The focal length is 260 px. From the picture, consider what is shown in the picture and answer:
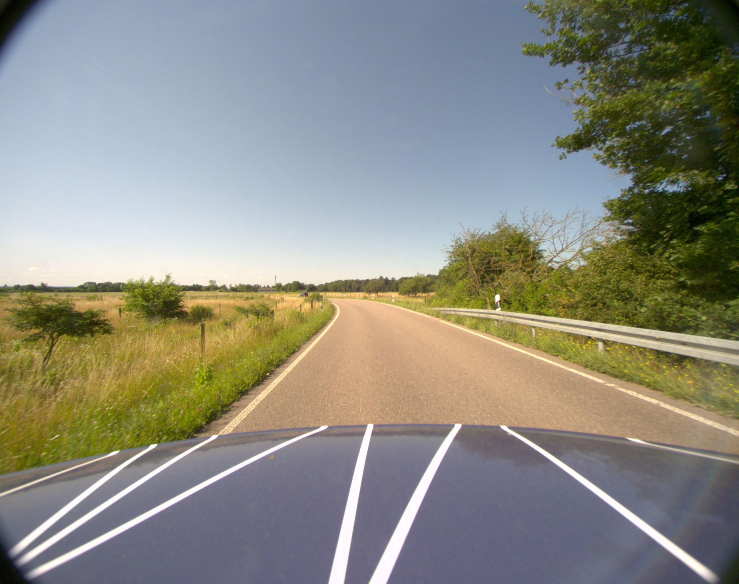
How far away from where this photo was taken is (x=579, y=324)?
778 centimetres

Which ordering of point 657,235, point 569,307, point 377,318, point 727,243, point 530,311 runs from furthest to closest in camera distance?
point 377,318
point 530,311
point 569,307
point 657,235
point 727,243

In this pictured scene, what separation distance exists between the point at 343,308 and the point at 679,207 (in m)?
22.5

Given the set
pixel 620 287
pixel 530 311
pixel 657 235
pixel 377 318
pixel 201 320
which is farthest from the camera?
pixel 201 320

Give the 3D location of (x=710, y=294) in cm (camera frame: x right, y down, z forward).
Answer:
(703, 0, 537)

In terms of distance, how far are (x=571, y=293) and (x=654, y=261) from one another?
13.8ft

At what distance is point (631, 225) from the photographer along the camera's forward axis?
6750mm

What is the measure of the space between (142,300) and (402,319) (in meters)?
17.5

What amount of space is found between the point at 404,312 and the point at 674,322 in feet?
46.4

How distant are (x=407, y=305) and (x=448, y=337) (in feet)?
52.2

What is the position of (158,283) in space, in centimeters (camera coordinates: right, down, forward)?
(-1520, -78, 1857)

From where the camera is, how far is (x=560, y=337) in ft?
19.1

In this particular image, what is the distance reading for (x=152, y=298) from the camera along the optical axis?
56.8 feet

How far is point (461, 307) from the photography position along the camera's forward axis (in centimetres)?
1702

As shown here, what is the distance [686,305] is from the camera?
5.54 m

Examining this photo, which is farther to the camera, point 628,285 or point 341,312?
point 341,312

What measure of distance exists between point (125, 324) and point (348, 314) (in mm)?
12963

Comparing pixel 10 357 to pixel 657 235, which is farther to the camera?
pixel 10 357

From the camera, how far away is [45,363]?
27.5ft

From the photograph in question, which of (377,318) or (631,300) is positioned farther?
(377,318)

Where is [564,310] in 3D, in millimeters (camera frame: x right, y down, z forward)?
(6623, 516, 8872)

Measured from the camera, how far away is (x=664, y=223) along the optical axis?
17.8 feet

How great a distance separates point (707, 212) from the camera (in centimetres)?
563
